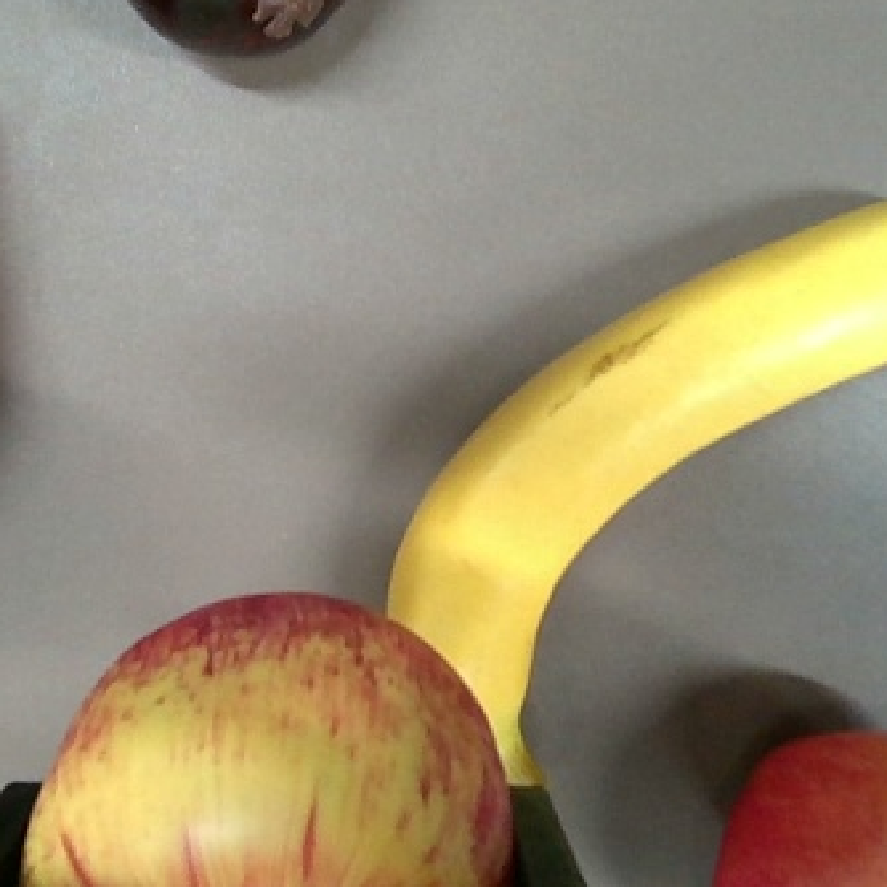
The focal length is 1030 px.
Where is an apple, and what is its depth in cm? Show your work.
Location: (266, 848)
Edge pixels: (25, 845), (511, 845)
Apparent size = 511 − 25 = 486 px
Real size ≈ 6.0 cm
Distance from the camera = focal length × real size / apparent size = 1030 × 6.0 / 486 = 12.7 cm
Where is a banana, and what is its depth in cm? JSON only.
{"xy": [869, 288], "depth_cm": 22.8}
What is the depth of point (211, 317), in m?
0.269
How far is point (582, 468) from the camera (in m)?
0.234
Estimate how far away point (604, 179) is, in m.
0.259
